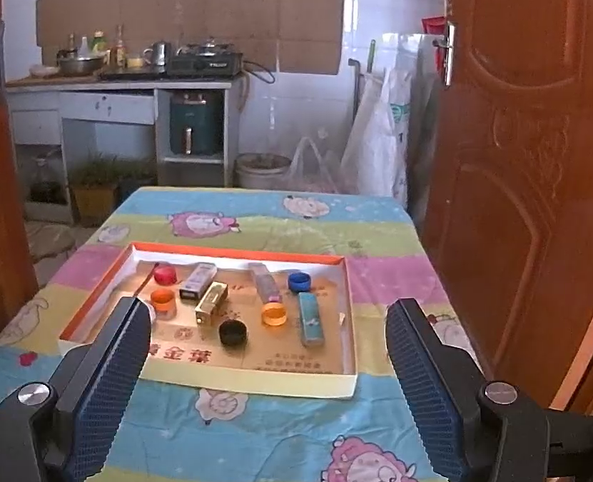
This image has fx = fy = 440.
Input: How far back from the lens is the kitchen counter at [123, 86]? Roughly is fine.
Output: 173 centimetres.
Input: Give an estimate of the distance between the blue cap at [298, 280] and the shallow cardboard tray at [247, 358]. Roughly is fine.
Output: 16 centimetres.
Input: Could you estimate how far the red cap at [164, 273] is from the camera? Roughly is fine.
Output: 56 centimetres.
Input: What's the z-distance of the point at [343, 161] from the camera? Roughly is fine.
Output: 191 centimetres.
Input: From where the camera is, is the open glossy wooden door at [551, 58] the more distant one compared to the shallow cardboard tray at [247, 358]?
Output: Yes.
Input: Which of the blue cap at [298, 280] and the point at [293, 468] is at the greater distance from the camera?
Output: The blue cap at [298, 280].
